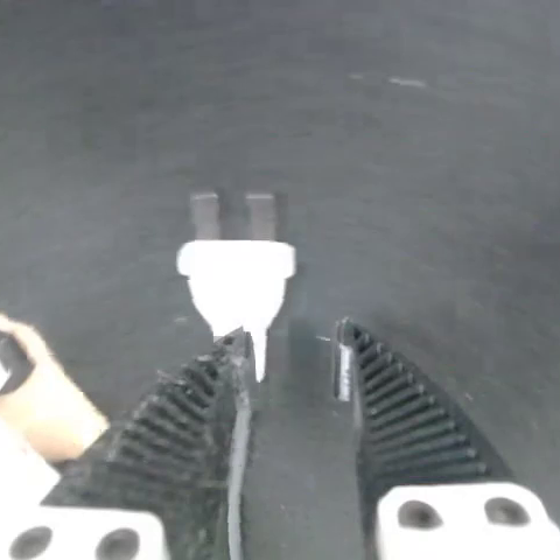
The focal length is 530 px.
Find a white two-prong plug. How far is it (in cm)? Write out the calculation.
Pixel: (238, 277)
Endpoints: (177, 266), (284, 292)
Span in the image = sqrt((284 - 177)^2 + (292 - 266)^2) = 110 px
Actual span: about 2.8 cm
Depth = focal length * actual span / span in the image = 530 * 2.8 / 110 = 13.5 cm
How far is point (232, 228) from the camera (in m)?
0.13
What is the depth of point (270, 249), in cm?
13.3
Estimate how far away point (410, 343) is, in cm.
14.9
